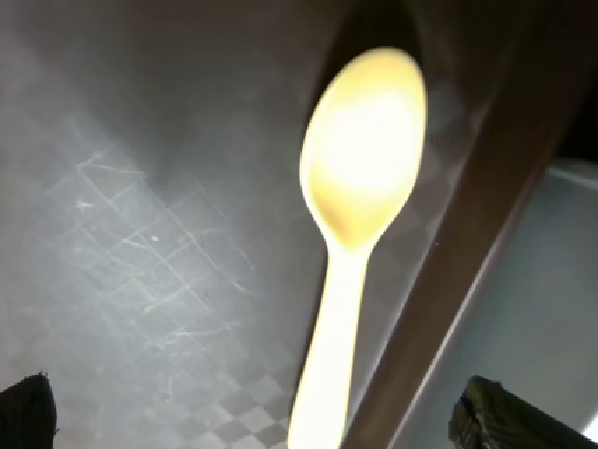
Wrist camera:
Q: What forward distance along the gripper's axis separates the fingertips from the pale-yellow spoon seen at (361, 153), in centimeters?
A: 4.9
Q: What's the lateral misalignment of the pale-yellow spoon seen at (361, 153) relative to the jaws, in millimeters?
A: right 29
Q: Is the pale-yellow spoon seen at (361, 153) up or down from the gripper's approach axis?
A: up
